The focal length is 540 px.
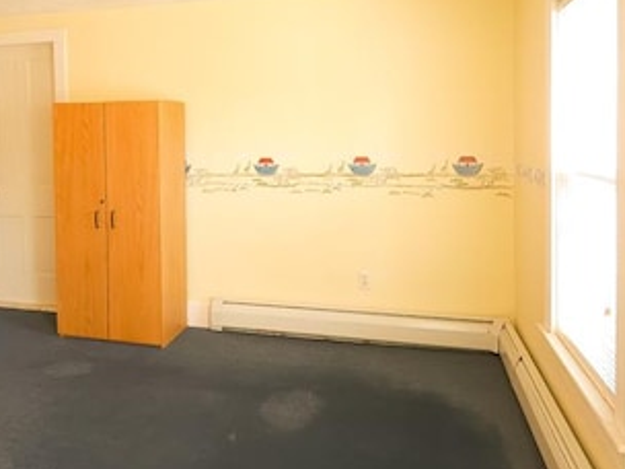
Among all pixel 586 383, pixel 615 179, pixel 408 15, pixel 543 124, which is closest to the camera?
pixel 615 179

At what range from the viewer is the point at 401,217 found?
388cm

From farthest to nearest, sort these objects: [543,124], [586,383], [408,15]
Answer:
[408,15]
[543,124]
[586,383]

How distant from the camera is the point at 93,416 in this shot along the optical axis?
2.93 metres

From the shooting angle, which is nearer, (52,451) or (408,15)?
(52,451)

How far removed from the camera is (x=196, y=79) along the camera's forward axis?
391cm

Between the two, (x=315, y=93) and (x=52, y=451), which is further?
(x=315, y=93)

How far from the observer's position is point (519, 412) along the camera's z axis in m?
3.13

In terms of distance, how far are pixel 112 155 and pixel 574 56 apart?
2.86 metres

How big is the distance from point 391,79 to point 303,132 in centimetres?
72

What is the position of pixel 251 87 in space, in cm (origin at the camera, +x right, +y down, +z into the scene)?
(-47, -112, 387)

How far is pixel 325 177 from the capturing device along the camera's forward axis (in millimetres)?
3903

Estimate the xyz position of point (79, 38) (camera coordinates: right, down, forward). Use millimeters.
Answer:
(-1890, -1590, 3967)

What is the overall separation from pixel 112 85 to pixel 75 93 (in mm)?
336

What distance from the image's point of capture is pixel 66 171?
3.72 metres

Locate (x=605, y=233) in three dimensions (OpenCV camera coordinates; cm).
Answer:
(111, -3, 224)

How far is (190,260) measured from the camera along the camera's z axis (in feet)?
13.8

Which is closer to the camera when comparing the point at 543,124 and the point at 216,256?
the point at 543,124

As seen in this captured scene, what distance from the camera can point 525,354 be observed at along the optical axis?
3282 mm

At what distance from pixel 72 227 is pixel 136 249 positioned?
0.53m

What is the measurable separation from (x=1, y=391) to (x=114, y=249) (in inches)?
43.1

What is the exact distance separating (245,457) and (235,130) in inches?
87.9

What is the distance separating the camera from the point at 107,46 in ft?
13.0
